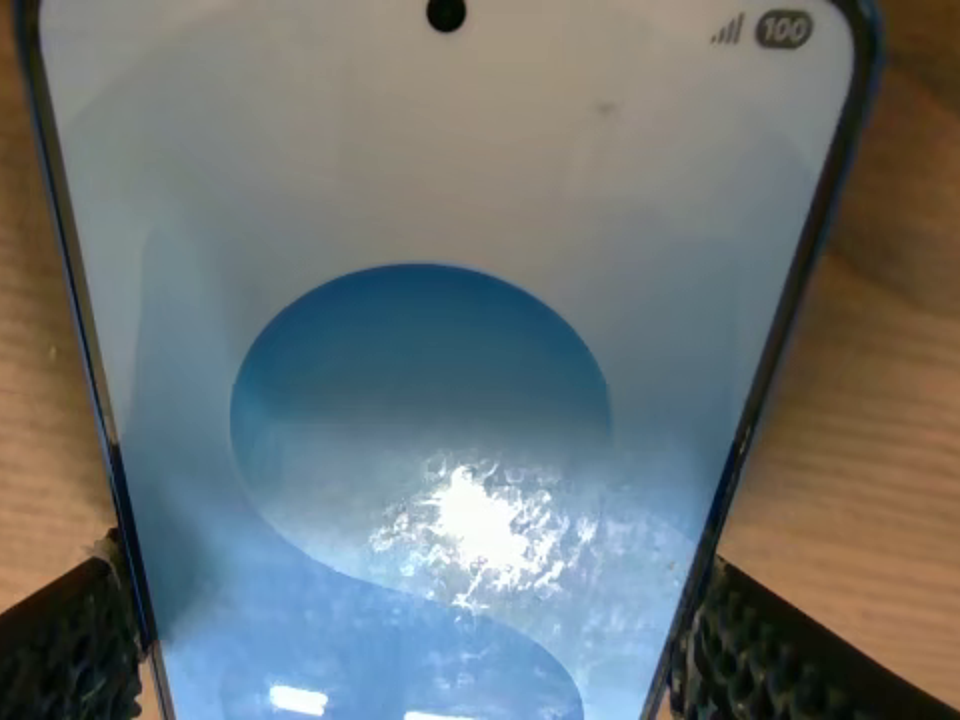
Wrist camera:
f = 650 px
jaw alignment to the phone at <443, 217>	0.003 m to the right; 0.057 m up
